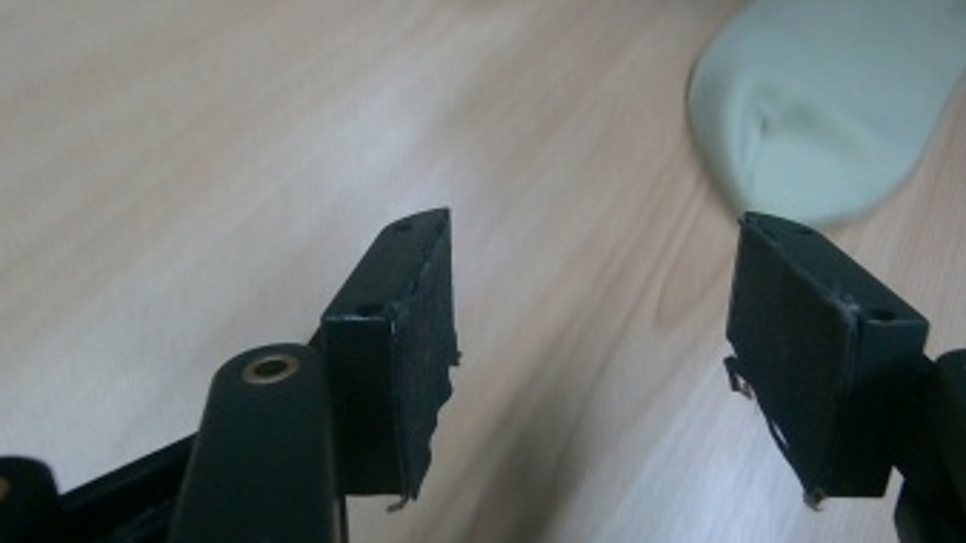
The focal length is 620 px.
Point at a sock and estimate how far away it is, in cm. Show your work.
Location: (830, 70)
Edges: (753, 6), (927, 136)
Span in pixels = √((927 - 753)² + (136 - 6)²) = 217 px
Actual span ≈ 7.6 cm
Depth = focal length · actual span / span in pixels = 620 · 7.6 / 217 = 21.7 cm
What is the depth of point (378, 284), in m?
0.076
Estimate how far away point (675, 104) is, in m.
0.198
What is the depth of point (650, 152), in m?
0.185
